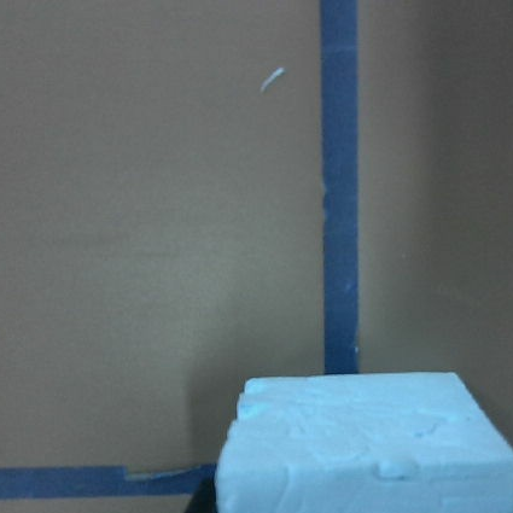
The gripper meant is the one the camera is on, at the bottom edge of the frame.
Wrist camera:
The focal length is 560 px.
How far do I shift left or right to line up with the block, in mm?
7mm to the left
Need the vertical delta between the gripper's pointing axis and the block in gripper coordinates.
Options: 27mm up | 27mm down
27mm up
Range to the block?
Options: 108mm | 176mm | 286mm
108mm
